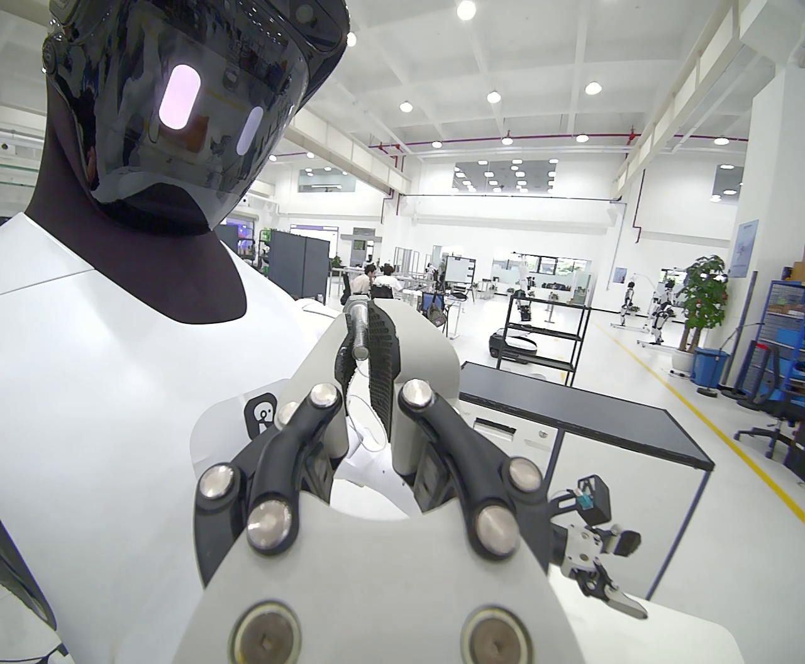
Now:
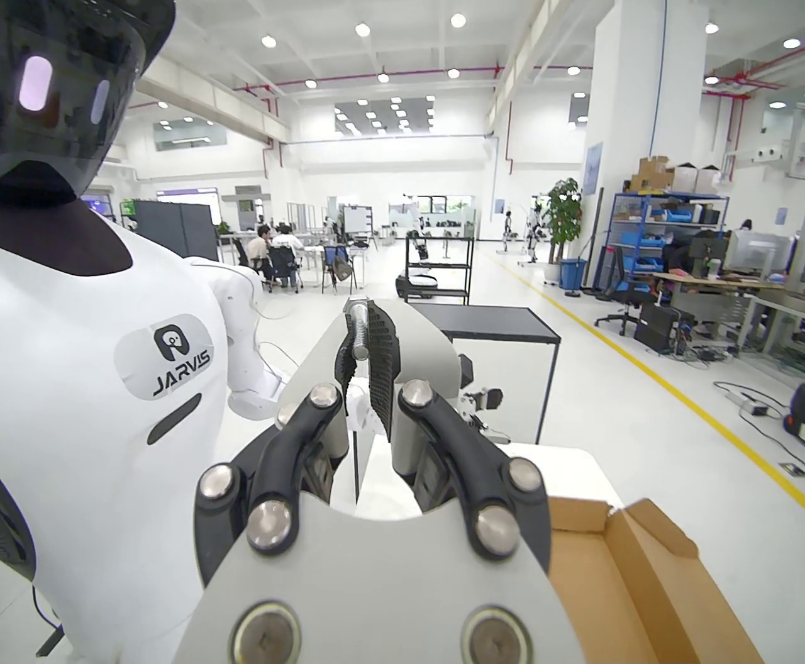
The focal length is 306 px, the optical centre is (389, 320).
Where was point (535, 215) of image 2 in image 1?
[666, 291]
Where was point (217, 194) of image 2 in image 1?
[337, 232]
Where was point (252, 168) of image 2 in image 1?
[371, 214]
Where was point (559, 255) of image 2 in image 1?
[694, 342]
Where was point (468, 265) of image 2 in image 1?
[578, 337]
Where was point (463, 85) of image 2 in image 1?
[591, 149]
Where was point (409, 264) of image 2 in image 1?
[509, 324]
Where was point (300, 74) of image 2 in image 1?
[428, 136]
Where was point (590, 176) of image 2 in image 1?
[741, 256]
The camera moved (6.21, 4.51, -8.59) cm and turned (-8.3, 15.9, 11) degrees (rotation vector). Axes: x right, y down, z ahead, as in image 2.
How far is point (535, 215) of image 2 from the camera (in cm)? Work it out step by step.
In image 1: (666, 291)
Lens distortion: too large to triangulate
Depth by eye ≈ 640.5 cm
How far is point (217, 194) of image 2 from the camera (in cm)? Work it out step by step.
In image 1: (337, 232)
Lens distortion: small
With the camera's turn undone = (337, 232) rotated by (8.3, -15.9, -11) degrees = (213, 192)
Shift in x = 213 − 217 = -4 px, too small to triangulate
Depth by eye ≈ 625.4 cm
